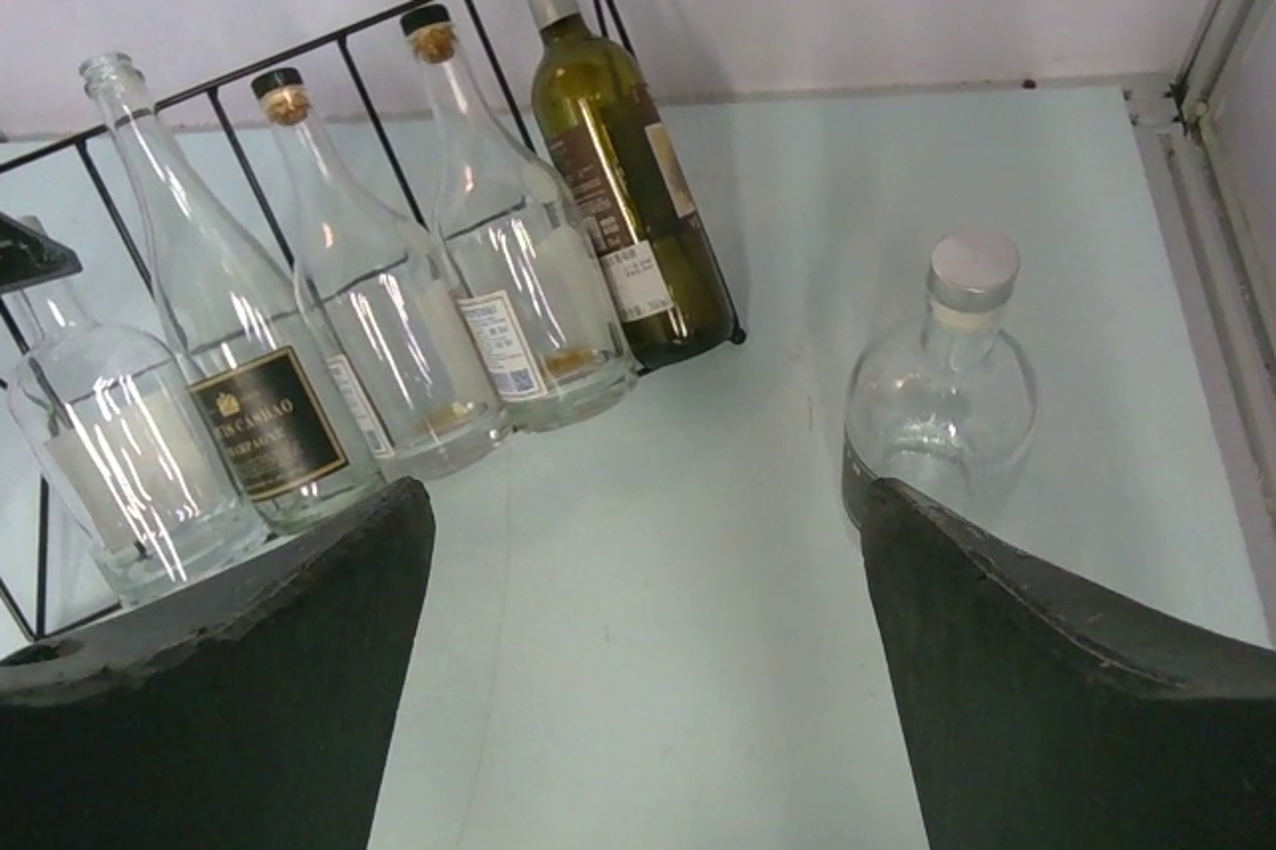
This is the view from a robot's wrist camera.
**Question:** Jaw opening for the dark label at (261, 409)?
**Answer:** 64mm.

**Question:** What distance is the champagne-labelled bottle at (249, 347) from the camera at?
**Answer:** 502mm.

